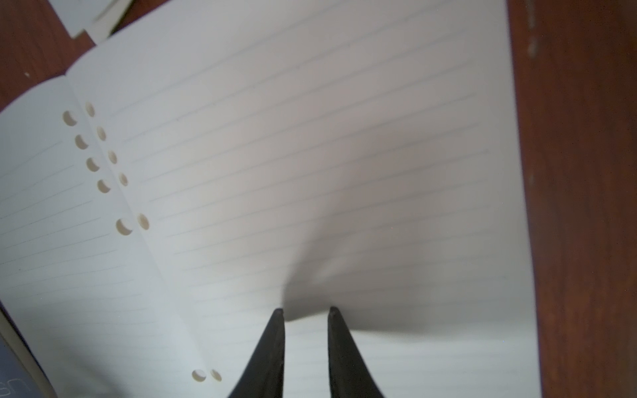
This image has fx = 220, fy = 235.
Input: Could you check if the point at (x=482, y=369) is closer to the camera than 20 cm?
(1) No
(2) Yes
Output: (2) Yes
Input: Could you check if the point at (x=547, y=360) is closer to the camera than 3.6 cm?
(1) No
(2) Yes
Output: (1) No
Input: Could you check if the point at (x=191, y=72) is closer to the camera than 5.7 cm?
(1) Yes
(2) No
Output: (2) No
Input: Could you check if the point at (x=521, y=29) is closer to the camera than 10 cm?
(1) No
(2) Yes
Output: (2) Yes
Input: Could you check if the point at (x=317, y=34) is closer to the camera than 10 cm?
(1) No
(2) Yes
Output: (2) Yes
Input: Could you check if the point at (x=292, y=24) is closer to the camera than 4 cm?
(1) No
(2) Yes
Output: (1) No
